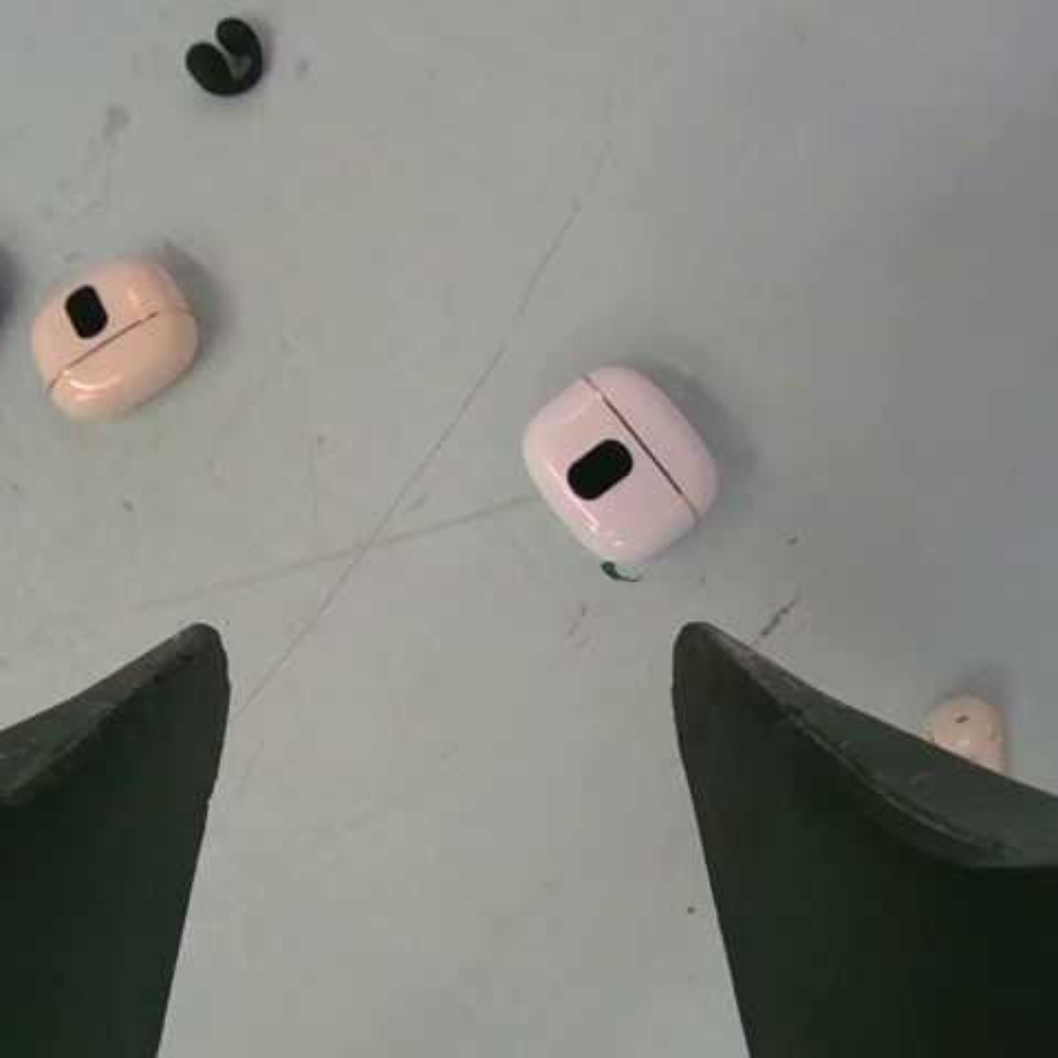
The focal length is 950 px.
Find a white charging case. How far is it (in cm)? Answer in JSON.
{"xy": [618, 461], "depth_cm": 26.3}
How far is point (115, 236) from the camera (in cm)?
33.1
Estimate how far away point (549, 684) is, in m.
0.283
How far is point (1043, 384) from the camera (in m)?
0.267
